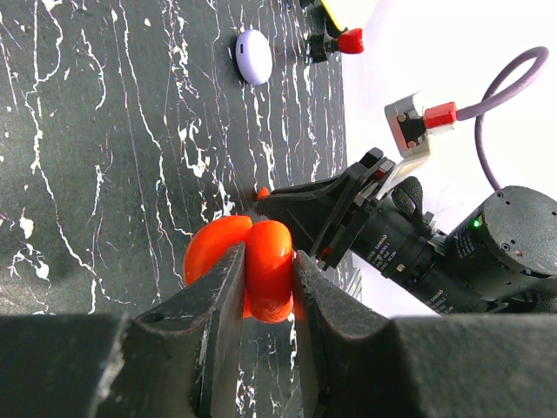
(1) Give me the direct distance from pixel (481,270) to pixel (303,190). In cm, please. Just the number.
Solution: 16.7
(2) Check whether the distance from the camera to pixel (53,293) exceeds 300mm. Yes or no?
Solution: No
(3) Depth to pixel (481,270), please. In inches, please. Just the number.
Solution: 8.3
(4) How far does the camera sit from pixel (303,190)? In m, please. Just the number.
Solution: 0.331
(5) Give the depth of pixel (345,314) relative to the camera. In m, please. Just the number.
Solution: 0.077
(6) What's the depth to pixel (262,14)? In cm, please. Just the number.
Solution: 36.9
